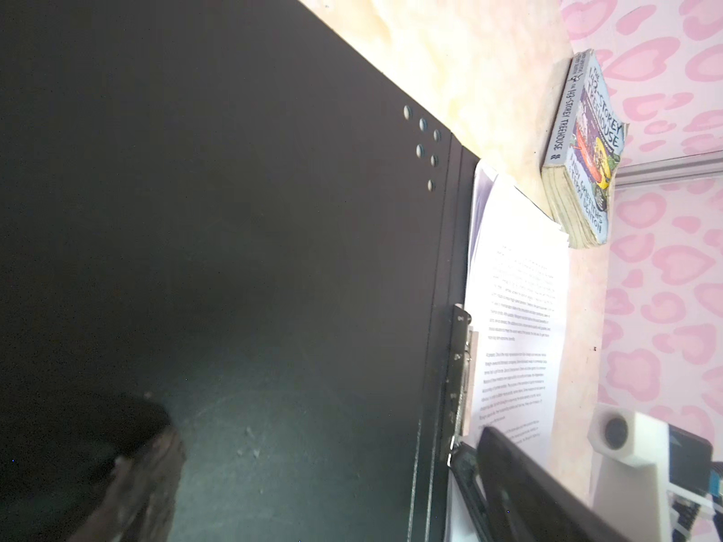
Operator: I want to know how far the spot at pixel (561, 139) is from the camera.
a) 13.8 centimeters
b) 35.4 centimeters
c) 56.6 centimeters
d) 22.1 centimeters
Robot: b)
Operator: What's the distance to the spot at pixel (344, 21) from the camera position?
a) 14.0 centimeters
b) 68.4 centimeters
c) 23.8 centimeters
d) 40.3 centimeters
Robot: a)
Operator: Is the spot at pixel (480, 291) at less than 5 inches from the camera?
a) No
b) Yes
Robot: a)
